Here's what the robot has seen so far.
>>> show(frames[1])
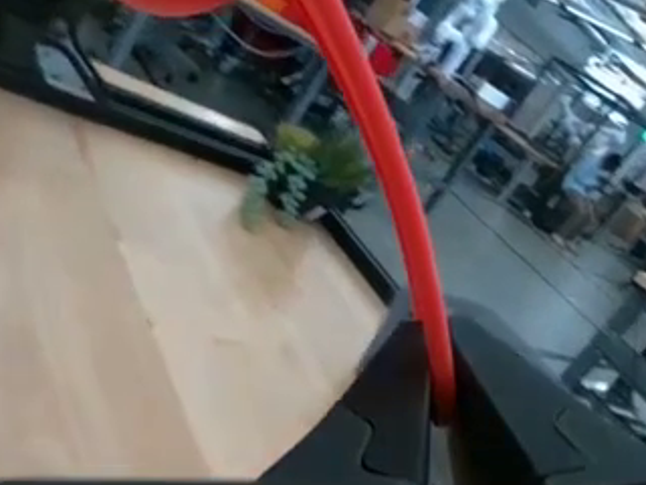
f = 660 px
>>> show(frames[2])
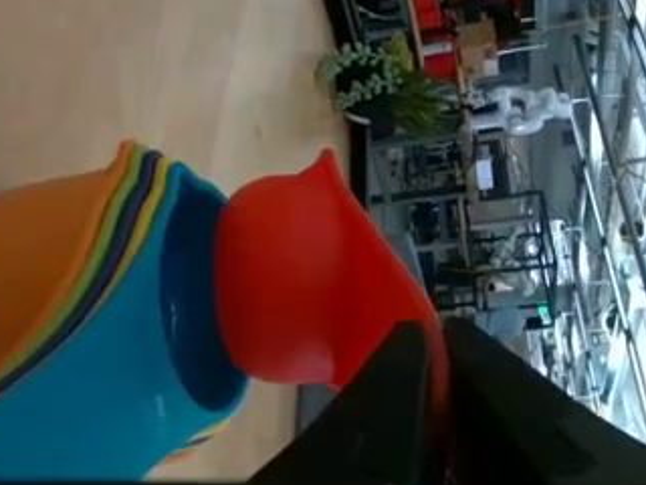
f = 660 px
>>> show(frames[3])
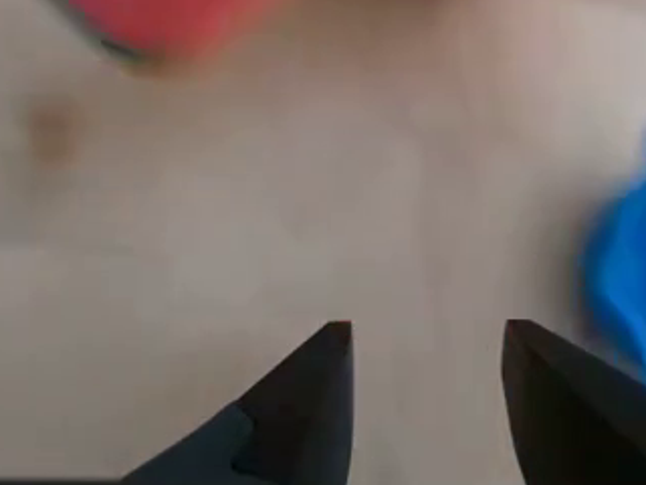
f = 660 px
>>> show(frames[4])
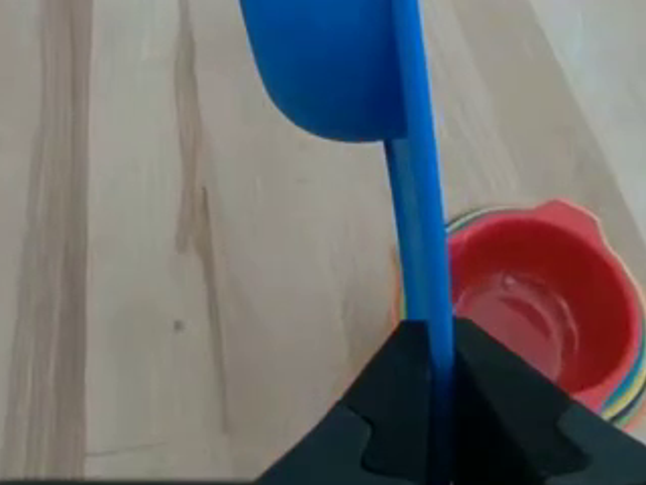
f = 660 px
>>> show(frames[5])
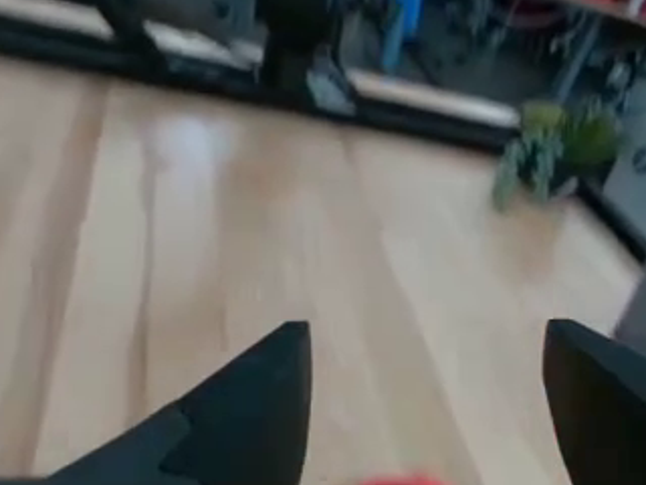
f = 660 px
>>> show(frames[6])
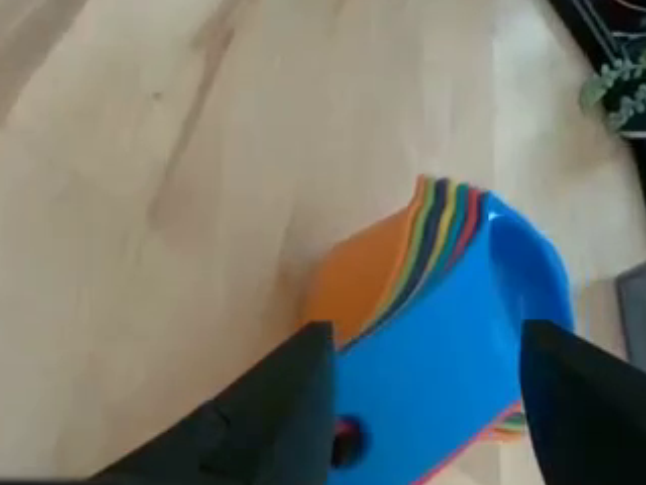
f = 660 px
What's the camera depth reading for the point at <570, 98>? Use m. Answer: 0.58 m
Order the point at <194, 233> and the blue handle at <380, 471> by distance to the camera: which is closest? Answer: The blue handle at <380, 471>
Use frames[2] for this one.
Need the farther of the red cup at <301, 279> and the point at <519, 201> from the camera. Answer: The point at <519, 201>
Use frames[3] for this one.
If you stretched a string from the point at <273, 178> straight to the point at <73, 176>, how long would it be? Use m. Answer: 0.04 m
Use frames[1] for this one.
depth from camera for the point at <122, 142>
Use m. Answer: 0.64 m
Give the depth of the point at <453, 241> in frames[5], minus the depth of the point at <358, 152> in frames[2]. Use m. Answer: -0.16 m
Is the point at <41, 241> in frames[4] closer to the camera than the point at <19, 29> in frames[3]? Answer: No
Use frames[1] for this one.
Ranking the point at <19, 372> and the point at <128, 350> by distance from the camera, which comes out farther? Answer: The point at <128, 350>
